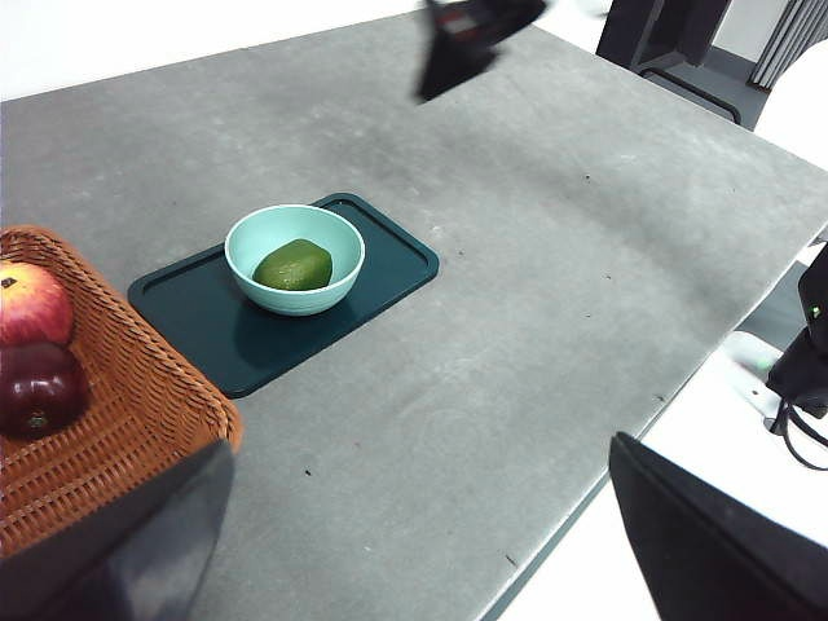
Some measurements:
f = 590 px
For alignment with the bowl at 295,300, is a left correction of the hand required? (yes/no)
yes
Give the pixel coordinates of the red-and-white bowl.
not visible
